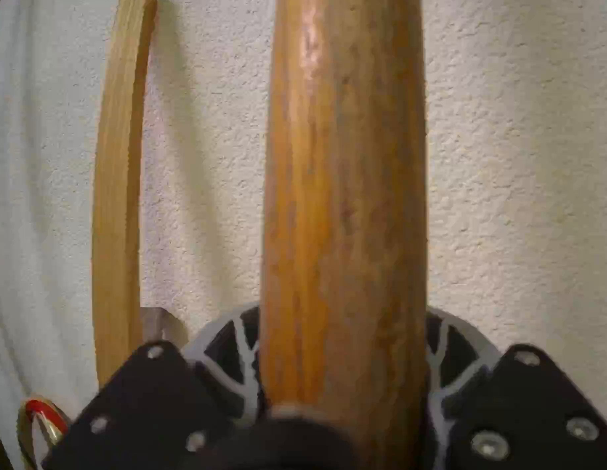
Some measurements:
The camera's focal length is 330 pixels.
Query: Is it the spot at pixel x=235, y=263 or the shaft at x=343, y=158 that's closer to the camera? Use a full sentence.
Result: Comparing how far the spot at pixel x=235, y=263 and the shaft at x=343, y=158 are from the camera, the nearer is the shaft at x=343, y=158.
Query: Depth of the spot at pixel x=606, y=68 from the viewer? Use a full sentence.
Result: By my estimate, the spot at pixel x=606, y=68 is 4.5 inches from the camera.
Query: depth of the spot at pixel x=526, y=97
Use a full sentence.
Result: In this image, the depth of the spot at pixel x=526, y=97 is roughly 5.2 inches.
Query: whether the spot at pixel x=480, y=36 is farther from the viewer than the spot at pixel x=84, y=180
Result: No
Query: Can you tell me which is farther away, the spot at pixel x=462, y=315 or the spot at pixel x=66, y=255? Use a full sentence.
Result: Between the spot at pixel x=462, y=315 and the spot at pixel x=66, y=255, the greater distance from the camera belongs to the spot at pixel x=66, y=255.
